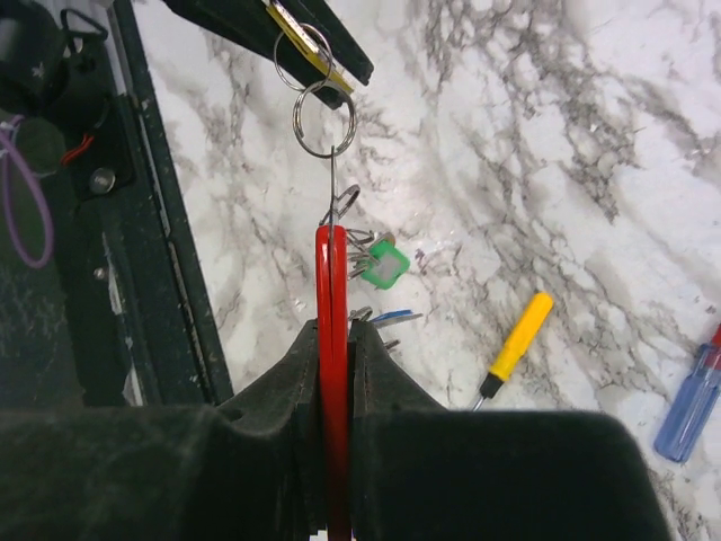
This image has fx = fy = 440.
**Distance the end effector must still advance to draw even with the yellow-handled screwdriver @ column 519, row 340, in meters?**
0.113 m.

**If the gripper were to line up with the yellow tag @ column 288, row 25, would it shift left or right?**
Left.

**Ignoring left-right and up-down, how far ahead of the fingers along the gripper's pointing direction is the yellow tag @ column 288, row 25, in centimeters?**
5.7 cm.

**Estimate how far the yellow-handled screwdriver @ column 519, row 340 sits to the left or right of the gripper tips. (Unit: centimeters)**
Right by 13.6 cm.

